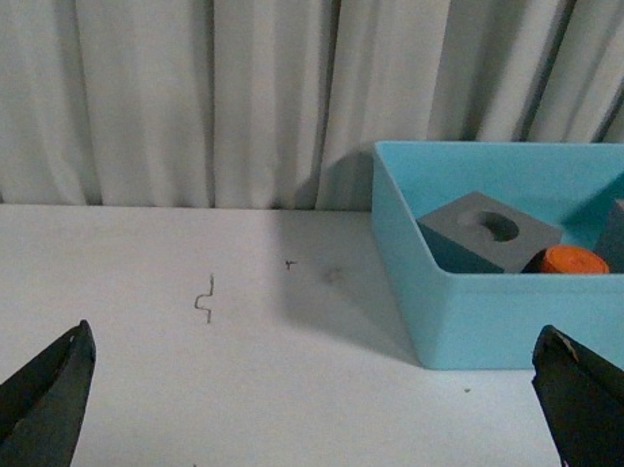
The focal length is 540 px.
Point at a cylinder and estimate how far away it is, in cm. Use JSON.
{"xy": [574, 263], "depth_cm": 42.7}
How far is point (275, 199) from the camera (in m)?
0.639
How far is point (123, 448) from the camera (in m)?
0.375
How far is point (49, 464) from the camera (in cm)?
8.3
